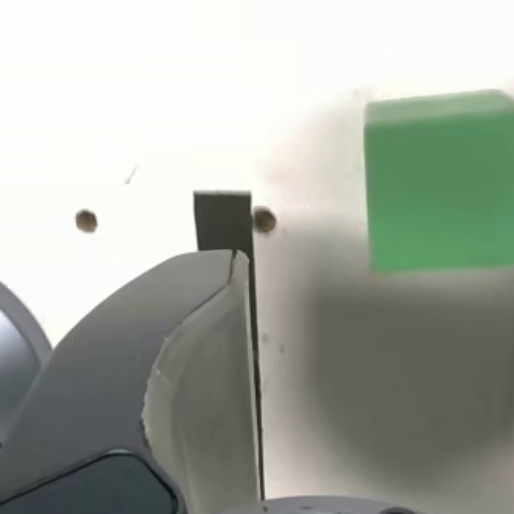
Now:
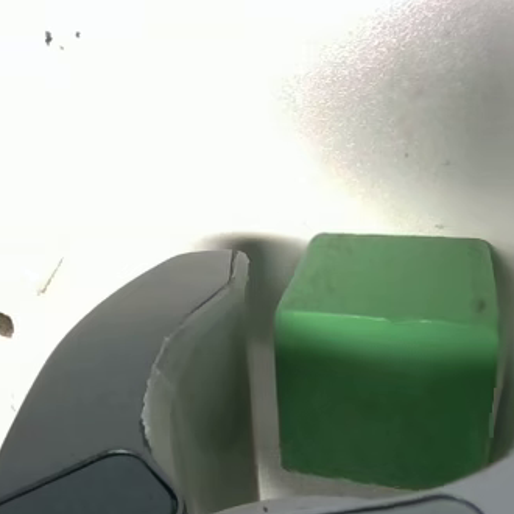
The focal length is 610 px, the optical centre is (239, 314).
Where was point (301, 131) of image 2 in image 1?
[353, 16]
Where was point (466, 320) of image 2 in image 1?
[504, 114]
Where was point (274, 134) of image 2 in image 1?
[332, 20]
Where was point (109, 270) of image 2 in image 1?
[189, 155]
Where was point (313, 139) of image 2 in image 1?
[363, 21]
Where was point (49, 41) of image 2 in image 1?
out of view
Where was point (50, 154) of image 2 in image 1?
[142, 56]
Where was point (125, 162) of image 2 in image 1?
[207, 57]
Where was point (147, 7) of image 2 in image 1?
out of view
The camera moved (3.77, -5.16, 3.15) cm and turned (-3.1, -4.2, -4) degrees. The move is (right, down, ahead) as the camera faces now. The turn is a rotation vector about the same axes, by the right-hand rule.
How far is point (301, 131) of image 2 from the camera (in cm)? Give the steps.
In image 1: (353, 16)
Lens distortion: small
Corrected for the turn = (353, 16) rotated by (3.1, 4.2, 4) degrees = (427, -21)
Shift in y = -21 - 131 = -152 px
Pixels from centre = -21 - 314 = -335 px
Depth = (focal length · move down - pixels from centre · move ahead) / shift = (610 · (-5.16) - (-335) · 3.15) / (-152) = (-3147.6 - (-1055.25)) / (-152) = -2092.35 / (-152) = 13.8 cm
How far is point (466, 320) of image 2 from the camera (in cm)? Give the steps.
In image 1: (504, 114)
Lens distortion: small
Corrected for the turn = (504, 114) rotated by (3.1, 4.2, 4) degrees = (580, 90)
Shift in y = 90 - 320 = -230 px
Pixels from centre = 90 - 314 = -224 px
Depth = (focal length · move down - pixels from centre · move ahead) / shift = (610 · (-5.16) - (-224) · 3.15) / (-230) = (-3147.6 - (-705.6)) / (-230) = -2442 / (-230) = 10.6 cm
